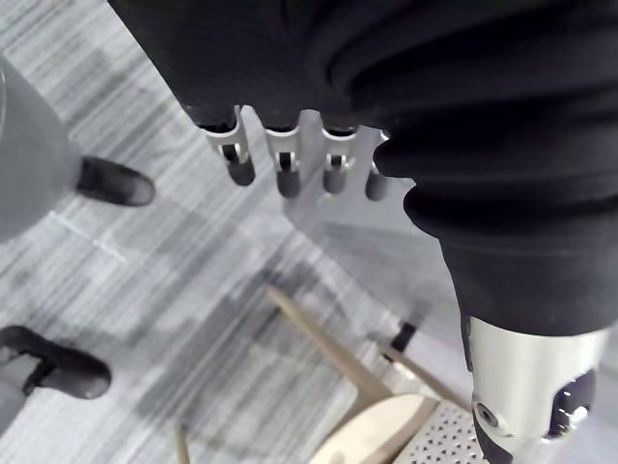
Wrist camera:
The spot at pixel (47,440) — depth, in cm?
51 cm
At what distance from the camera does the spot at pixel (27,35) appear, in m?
0.43 m
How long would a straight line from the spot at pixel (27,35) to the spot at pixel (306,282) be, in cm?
65 cm
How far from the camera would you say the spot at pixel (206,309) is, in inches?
24 in
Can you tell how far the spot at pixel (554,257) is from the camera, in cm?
4 cm
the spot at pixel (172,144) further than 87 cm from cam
Nope
